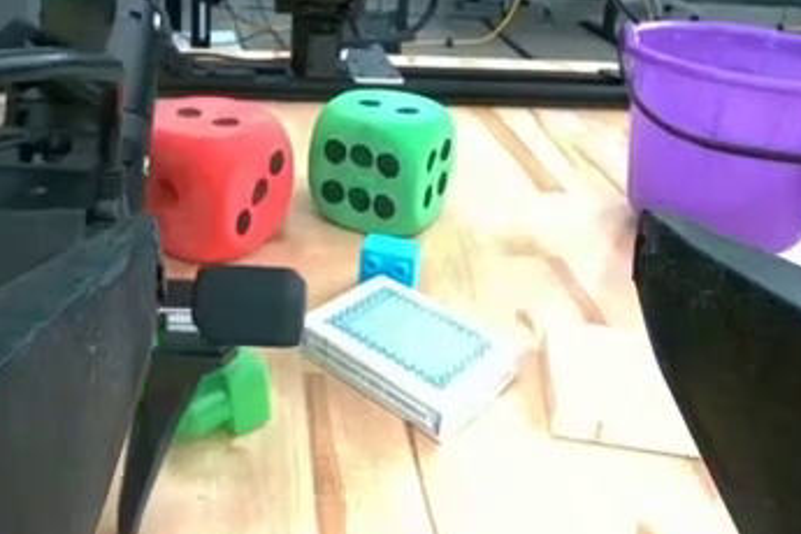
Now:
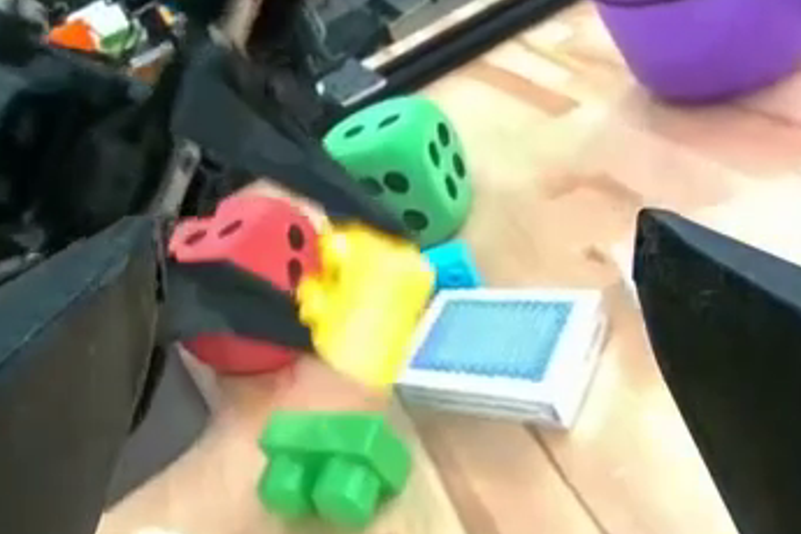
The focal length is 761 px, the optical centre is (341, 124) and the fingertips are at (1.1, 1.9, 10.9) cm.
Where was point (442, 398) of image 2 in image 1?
[343, 361]
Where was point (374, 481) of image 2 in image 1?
[224, 411]
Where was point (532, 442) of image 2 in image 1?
[405, 438]
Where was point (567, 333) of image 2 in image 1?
[480, 364]
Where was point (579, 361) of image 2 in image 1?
[480, 390]
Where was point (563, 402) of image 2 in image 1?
[449, 418]
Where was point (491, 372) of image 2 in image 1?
[398, 361]
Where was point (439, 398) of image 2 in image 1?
[340, 360]
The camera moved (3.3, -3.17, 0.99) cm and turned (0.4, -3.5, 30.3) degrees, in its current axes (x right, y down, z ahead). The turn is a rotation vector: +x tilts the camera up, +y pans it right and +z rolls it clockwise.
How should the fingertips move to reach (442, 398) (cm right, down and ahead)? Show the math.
Same point in image 1: (343, 361)
Lens distortion: small
Corrected for the turn = (343, 361) rotated by (-0.4, 3.5, -30.3) degrees = (509, 322)
Shift in y = 322 - 398 = -76 px
Pixels from centre = 322 - 124 = 198 px
Depth = (focal length × move down - pixels from centre × move ahead) / shift = (761 × (-3.17) - 198 × 0.99) / (-76) = (-2412.37 - 196.02) / (-76) = -2608.39 / (-76) = 34.3 cm
Right of the camera = (x - centre x) × depth / focal length = (442 - 341) × 34.3 / 761 = 4.6 cm
Down from the camera = (y - centre y) × depth / focal length = (398 - 124) × 34.3 / 761 = 12.3 cm
Offset = (right, down, depth) - fingertips = (4.6, 12.3, 34.3) - (1.1, 1.9, 10.9) = (3.5, 10.4, 23.4) cm
Would the fingertips close on that exact spot? no
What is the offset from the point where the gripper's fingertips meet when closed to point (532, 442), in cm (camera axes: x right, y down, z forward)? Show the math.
Same point in image 1: (405, 438)
Lens distortion: small
Corrected for the turn = (405, 438) rotated by (-0.4, 3.5, -30.3) degrees = (604, 360)
Shift in y = 360 - 442 = -82 px
Pixels from centre = 360 - 124 = 236 px
Depth = (focal length × move down - pixels from centre × move ahead) / shift = (761 × (-3.17) - 236 × 0.99) / (-82) = (-2412.37 - 233.64) / (-82) = -2646.01 / (-82) = 32.3 cm
Right of the camera ≈ 8.2 cm
Down from the camera ≈ 13.6 cm
Offset = (right, down, depth) - fingertips = (8.2, 13.6, 32.3) - (1.1, 1.9, 10.9) = (7.1, 11.7, 21.4) cm
Would the fingertips close on that exact spot? no
